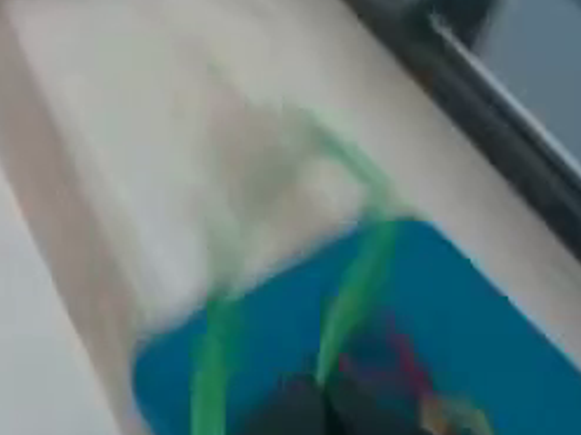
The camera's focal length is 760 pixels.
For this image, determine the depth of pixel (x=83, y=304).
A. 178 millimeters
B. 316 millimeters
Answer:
B
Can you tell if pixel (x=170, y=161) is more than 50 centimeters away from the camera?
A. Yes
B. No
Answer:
B
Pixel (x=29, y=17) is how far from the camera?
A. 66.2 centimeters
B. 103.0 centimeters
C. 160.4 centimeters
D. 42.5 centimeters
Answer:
D
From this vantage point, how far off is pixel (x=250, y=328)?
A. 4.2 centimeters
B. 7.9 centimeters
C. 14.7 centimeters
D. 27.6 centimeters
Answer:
D
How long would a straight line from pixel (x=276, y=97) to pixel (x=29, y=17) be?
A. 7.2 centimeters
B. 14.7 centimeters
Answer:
B
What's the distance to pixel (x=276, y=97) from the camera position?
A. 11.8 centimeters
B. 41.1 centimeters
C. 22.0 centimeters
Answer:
B
